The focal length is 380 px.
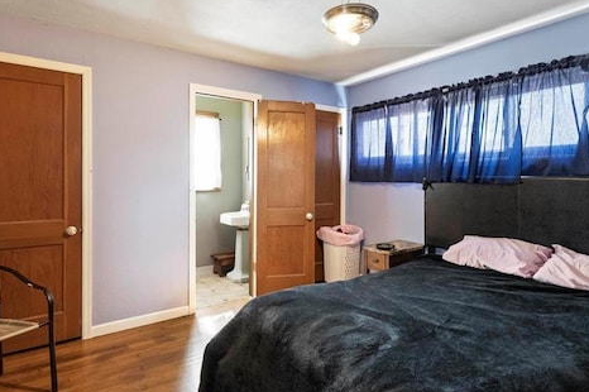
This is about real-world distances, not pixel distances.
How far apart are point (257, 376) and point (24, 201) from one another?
2268 mm

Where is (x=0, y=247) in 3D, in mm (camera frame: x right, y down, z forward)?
(-2143, 371, 2782)

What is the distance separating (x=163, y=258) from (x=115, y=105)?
1.42 metres

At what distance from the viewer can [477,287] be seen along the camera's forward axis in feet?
7.81

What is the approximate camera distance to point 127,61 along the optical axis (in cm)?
325

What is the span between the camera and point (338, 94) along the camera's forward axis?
4.71 m

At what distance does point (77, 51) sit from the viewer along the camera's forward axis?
303cm

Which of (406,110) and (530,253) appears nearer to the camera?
(530,253)

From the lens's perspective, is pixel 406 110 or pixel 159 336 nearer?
pixel 159 336

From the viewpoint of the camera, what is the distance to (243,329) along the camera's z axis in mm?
2039

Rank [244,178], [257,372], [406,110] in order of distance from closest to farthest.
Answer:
1. [257,372]
2. [406,110]
3. [244,178]

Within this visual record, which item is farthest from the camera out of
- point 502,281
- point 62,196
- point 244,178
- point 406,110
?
point 244,178

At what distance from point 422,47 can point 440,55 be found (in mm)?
242

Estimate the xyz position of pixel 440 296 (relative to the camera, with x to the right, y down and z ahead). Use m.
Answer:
(0.87, 0.59, 2.22)

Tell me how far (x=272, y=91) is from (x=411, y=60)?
1504mm

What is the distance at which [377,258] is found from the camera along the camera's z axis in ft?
11.5

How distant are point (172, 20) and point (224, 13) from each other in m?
0.44

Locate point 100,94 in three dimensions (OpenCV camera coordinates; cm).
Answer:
(-161, -85, 314)

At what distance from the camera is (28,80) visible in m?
2.83

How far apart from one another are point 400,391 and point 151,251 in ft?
9.04

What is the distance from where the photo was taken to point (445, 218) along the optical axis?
3429 millimetres

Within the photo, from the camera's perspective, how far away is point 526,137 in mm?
2890

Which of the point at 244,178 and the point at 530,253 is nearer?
the point at 530,253
